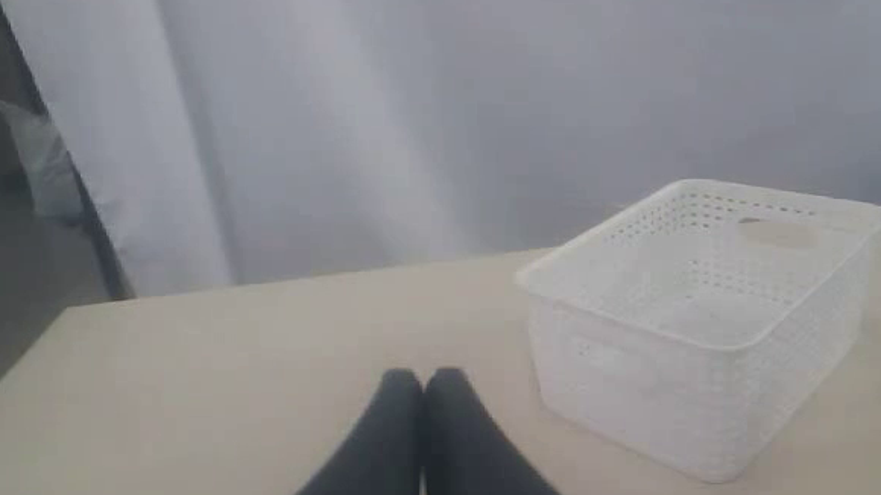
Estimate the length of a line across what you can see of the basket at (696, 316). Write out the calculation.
True size ~ 20.3 cm
Edges: (519, 273), (840, 356)
Size in the image = sqrt((840 - 519)**2 + (356 - 273)**2) = 332 px
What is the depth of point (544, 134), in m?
0.929
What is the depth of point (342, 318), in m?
0.620
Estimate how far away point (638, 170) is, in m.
0.946
